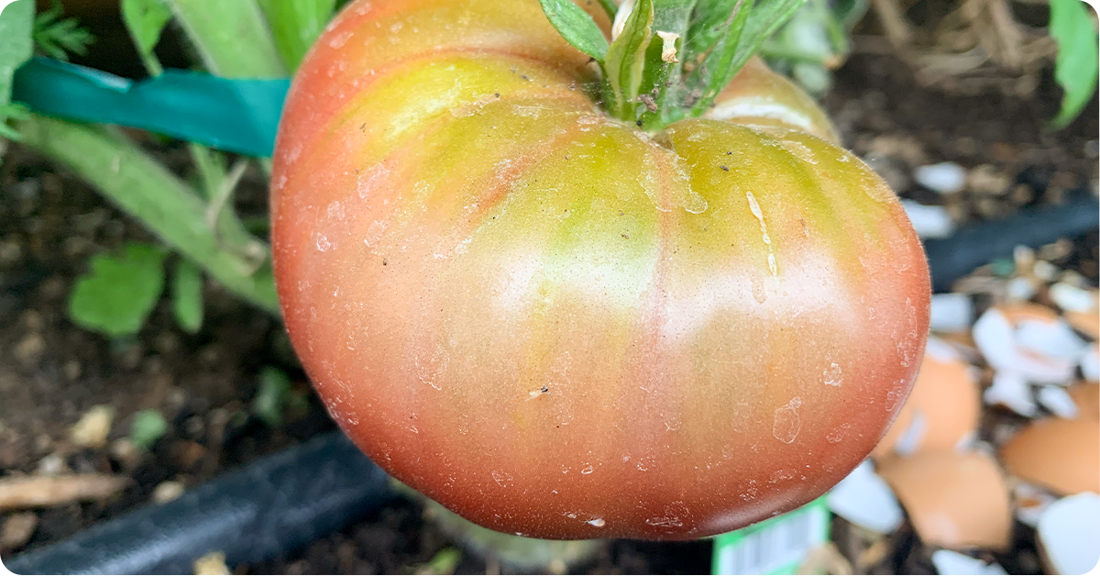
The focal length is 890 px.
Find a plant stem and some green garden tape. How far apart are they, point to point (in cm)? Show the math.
Plant stem: at (155, 203), depth: about 17.4 cm
Green garden tape: at (159, 103), depth: about 15.8 cm
Offset across the image: about 1.8 cm
Depth offset = 17.4 - 15.8 = 1.6 cm
Distance = sqrt(offset across the image^2 + depth offset^2) = sqrt(1.8^2 + 1.6^2) = 2.4 cm
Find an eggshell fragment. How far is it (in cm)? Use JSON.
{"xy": [952, 498], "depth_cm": 17.5}
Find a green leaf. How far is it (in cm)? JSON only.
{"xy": [119, 290], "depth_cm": 19.4}
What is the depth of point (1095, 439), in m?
0.173
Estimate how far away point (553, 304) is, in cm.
10.5
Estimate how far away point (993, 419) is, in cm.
21.0
